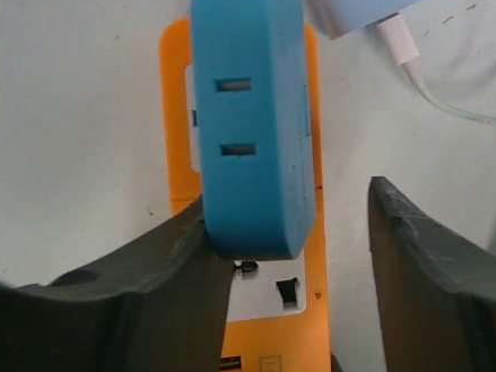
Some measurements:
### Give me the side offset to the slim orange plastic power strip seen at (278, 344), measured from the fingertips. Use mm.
left 8 mm

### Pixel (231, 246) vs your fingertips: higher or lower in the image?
lower

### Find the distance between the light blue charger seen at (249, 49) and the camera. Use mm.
roughly 96 mm

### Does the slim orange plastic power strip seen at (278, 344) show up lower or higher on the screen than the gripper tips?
lower

